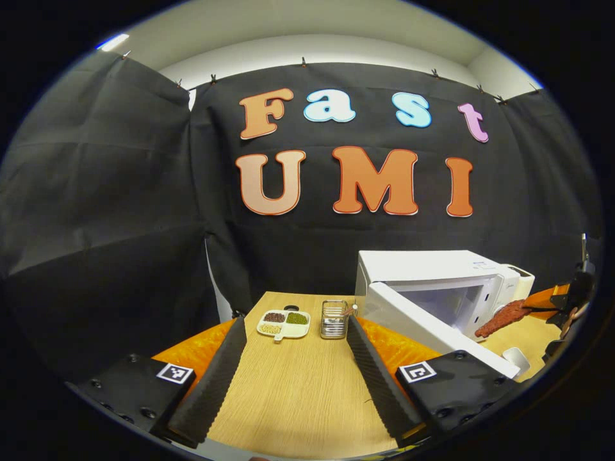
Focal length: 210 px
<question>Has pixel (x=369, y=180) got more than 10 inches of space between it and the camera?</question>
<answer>Yep</answer>
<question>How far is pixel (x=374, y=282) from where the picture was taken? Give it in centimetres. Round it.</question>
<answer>Approximately 39 centimetres</answer>
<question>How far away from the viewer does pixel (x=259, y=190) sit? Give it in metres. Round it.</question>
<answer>Approximately 0.90 metres</answer>
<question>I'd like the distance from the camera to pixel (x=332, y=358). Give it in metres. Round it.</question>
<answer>Approximately 0.44 metres</answer>
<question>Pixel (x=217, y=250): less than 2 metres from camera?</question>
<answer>Yep</answer>
